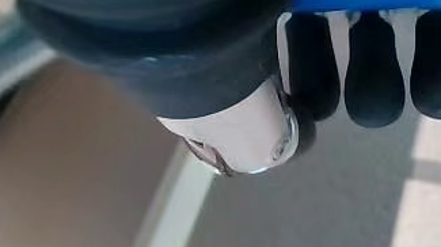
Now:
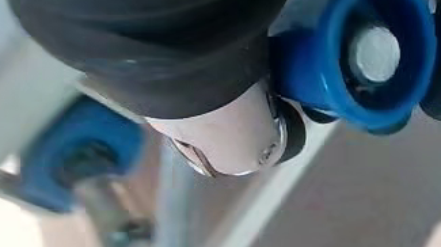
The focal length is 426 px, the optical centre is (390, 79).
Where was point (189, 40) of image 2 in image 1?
on the gripper
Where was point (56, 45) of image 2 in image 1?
on the gripper
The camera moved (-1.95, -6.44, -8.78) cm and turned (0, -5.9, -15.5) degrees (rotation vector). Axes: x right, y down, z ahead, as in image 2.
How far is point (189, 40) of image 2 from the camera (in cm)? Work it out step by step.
Match in image 1: it moves with the camera, so can't triangulate
Depth ≈ 6.6 cm
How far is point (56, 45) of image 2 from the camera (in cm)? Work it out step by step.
Match in image 1: it moves with the camera, so can't triangulate
Depth ≈ 6.5 cm
